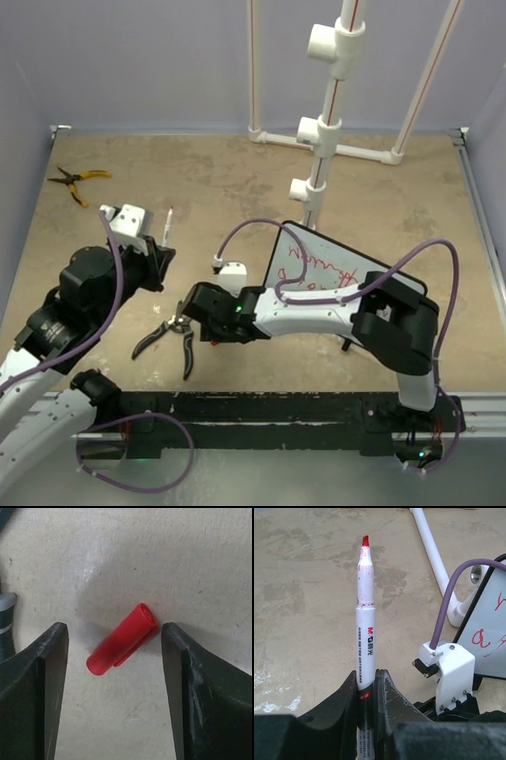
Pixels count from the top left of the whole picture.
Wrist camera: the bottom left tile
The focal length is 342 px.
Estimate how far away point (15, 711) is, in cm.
7.4
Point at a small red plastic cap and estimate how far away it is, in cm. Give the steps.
Location: (122, 640)
Edges: (111, 632), (132, 653)
Size in pixels = √((132 - 111)² + (653 - 632)²) = 30 px
Real size ≈ 1.4 cm
Depth = focal length · real size / size in pixels = 342 · 1.4 / 30 = 16.0 cm
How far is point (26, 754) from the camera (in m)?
0.08
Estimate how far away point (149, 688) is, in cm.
17.0
